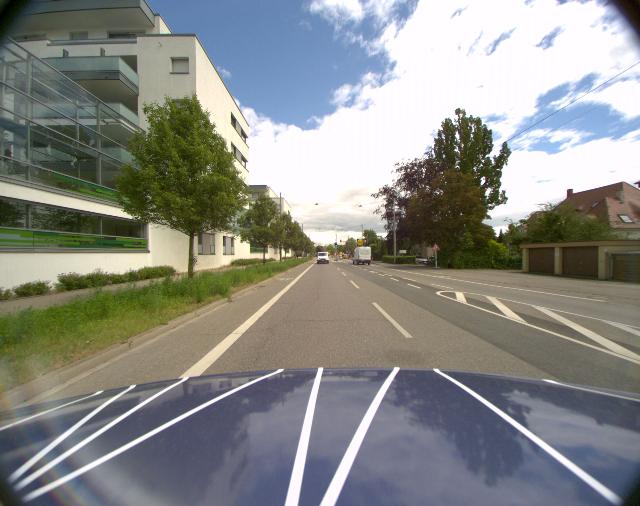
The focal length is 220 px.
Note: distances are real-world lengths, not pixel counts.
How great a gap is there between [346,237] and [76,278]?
4271 centimetres

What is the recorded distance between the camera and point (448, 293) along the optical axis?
34.4ft

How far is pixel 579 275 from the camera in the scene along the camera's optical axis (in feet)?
53.4

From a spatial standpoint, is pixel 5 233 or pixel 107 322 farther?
pixel 5 233

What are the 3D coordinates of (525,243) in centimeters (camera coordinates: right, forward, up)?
(2220, 2439, 124)

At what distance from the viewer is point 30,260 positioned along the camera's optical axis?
369 inches

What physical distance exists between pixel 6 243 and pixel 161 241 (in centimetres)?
820

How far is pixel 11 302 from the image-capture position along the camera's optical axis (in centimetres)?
785

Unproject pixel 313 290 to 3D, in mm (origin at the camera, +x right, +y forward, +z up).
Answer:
(-366, 10427, -1626)

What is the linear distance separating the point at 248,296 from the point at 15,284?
9133 millimetres

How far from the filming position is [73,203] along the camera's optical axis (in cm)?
1097

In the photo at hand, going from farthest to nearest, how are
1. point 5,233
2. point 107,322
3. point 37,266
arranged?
1. point 37,266
2. point 5,233
3. point 107,322

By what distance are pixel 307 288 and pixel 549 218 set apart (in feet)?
91.6

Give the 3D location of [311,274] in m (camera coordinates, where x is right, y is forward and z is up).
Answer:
(-0.78, 18.69, -1.58)

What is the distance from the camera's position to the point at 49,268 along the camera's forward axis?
32.9ft

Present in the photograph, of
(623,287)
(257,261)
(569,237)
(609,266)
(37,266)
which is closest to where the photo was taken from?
(37,266)

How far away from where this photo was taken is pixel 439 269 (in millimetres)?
26551

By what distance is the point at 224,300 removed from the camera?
790 centimetres

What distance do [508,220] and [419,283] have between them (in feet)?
67.5

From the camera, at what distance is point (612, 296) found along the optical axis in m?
9.87

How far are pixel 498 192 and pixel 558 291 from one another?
125 ft

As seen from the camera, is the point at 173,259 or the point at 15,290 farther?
the point at 173,259

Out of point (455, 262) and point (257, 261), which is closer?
point (455, 262)
